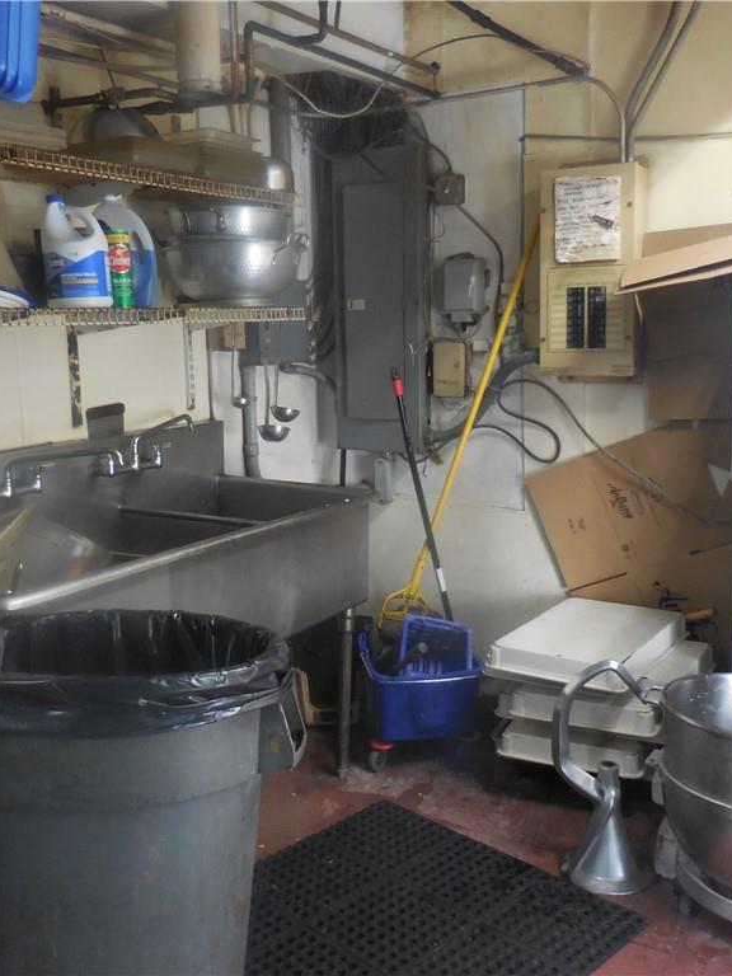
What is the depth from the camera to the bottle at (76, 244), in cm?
246.2
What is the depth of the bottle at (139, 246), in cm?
267.0
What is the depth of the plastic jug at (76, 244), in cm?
246.2
